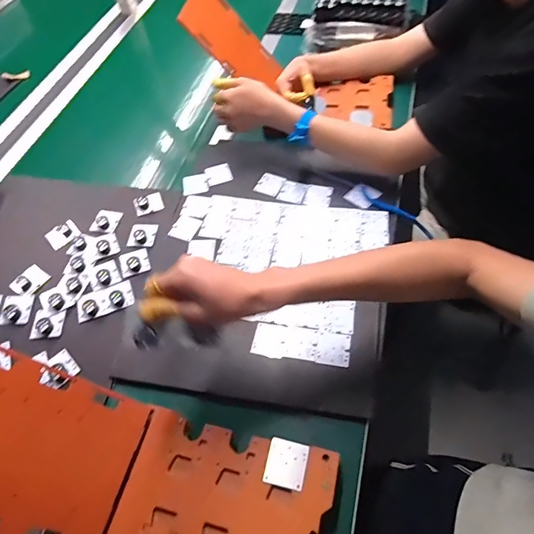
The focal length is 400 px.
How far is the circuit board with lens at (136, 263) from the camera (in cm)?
68.3
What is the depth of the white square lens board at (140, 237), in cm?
71.5
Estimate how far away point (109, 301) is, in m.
0.635
